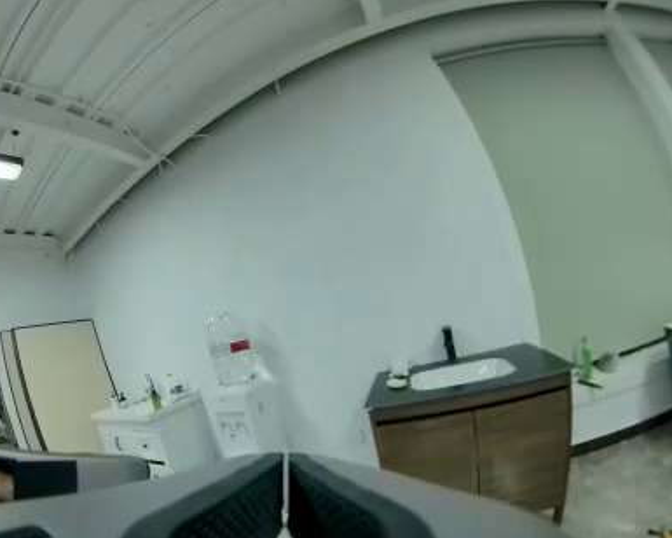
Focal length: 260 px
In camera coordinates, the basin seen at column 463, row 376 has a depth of 1.0 m.
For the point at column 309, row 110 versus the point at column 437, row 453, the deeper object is the point at column 309, row 110.
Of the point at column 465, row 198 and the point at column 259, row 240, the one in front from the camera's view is the point at column 465, row 198.
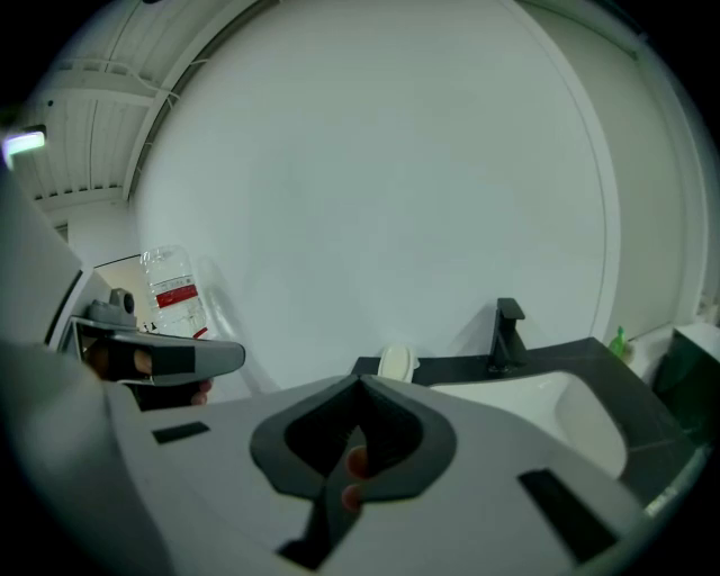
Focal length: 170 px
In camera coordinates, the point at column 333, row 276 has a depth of 0.5 m.
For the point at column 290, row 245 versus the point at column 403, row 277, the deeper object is the point at column 290, row 245.
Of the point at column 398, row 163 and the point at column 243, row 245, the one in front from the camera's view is the point at column 398, row 163.
